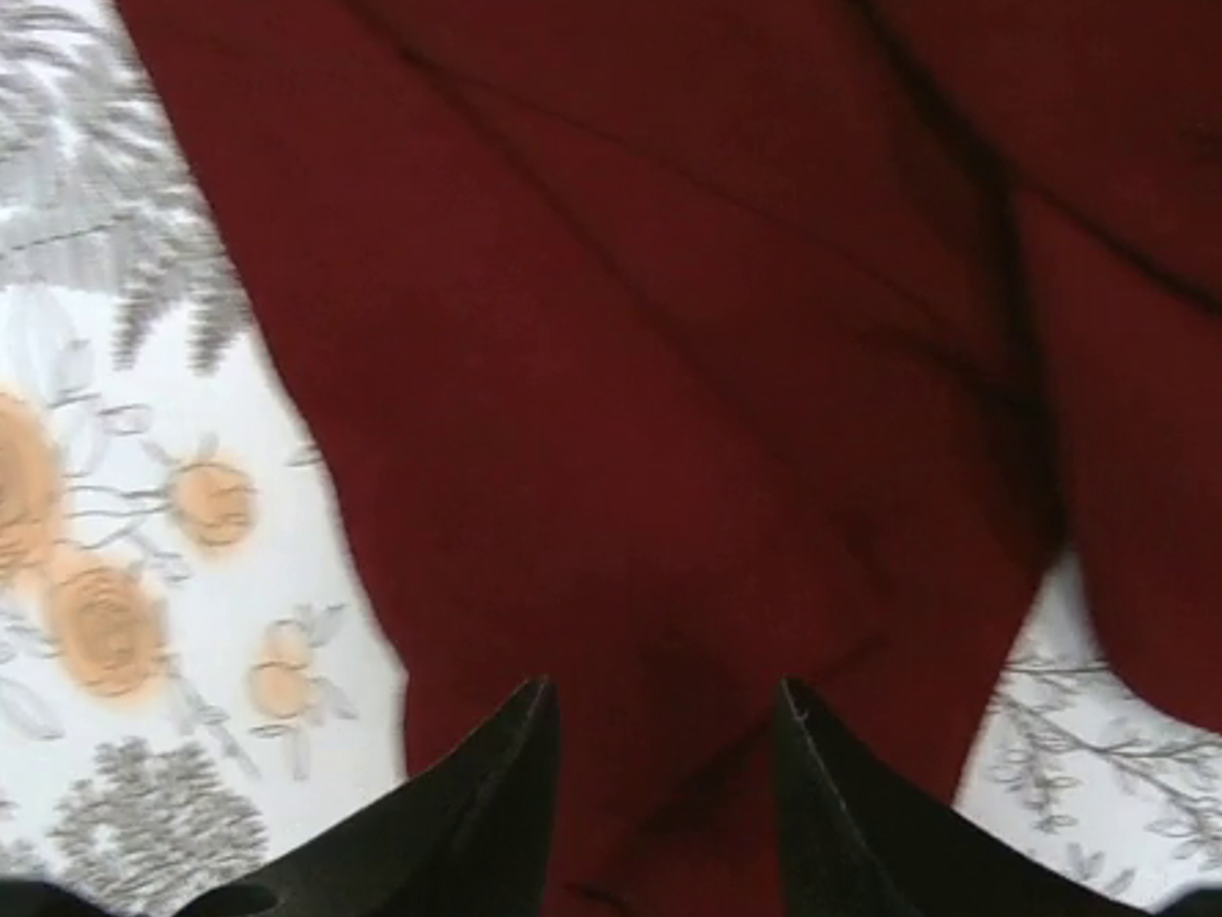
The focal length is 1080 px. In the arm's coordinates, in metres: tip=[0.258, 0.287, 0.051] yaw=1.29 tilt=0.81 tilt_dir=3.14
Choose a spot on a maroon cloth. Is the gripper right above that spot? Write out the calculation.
Maroon cloth: pixel (720, 256)
Going straight down, the gripper lands at: (719, 659)
Error right in the picture ≈ 0.001 m
Error up in the picture ≈ 0.066 m
Picture right, in the arm's axes = (cos(yaw), sin(yaw)) = (cos(1.29), sin(1.29)) = (0.277, 0.961)
Picture up, in the arm's axes = (-sin(yaw), cos(yaw)) = (-0.961, 0.277)
Move = error right × picture right + error up × picture up = 0.001 × (0.277, 0.961) + 0.066 × (-0.961, 0.277) = (-0.063, 0.019) m
Target = tip + move = (0.258, 0.287) + (-0.063, 0.019) = (0.195, 0.306) m
Length of the move = √((-0.063)² + 0.019²) = 0.066 m
Lined up (within 0.02 m)? 0.066 ≥ 0.02, so no
